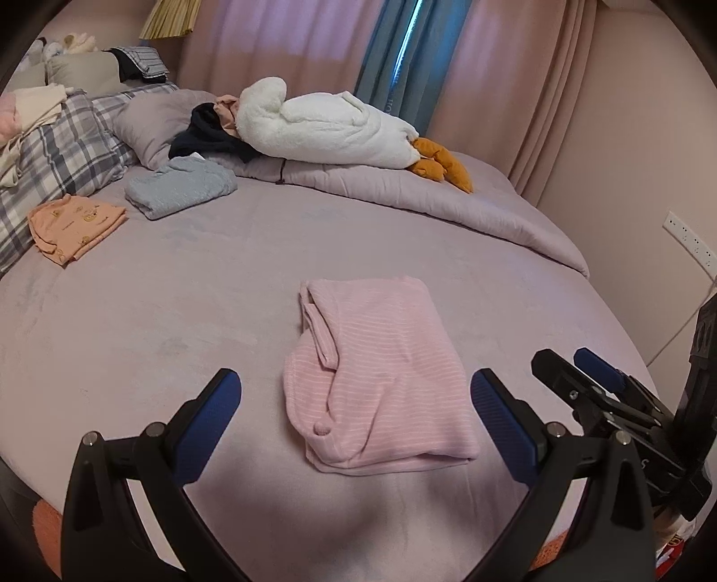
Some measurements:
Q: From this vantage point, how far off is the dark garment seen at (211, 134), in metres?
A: 0.533
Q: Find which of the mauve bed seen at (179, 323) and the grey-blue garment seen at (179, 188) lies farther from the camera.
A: grey-blue garment
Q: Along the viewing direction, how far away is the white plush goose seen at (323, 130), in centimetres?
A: 54.7
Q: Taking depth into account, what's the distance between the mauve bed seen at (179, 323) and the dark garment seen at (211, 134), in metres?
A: 0.532
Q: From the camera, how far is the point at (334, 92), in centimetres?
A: 108.5
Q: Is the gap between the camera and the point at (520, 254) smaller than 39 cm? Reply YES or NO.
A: NO
